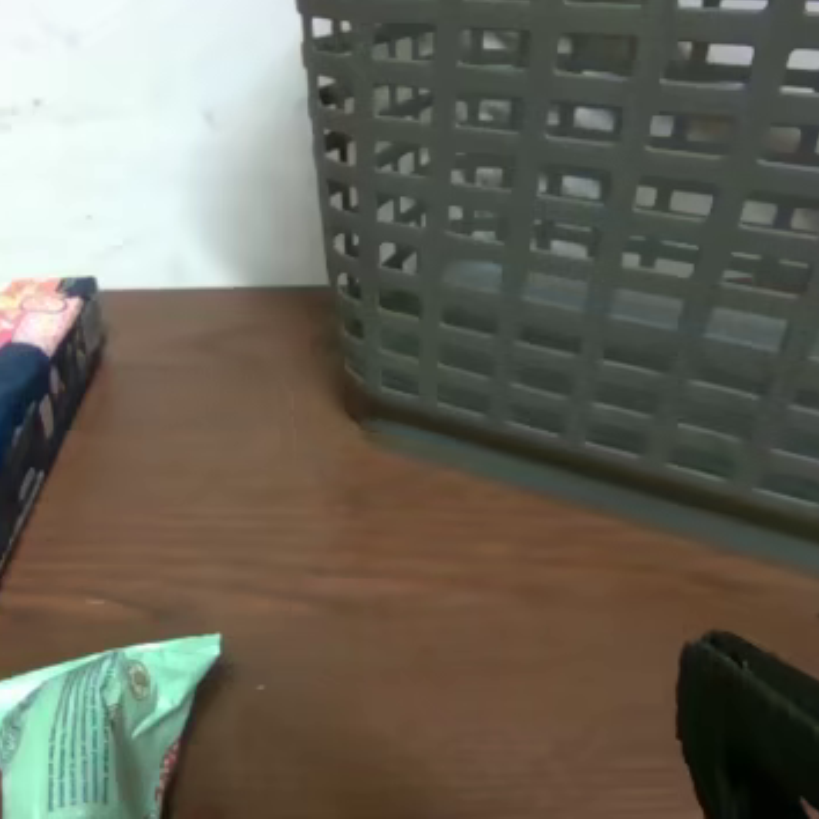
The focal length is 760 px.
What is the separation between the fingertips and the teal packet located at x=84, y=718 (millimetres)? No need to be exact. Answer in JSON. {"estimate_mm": 150}
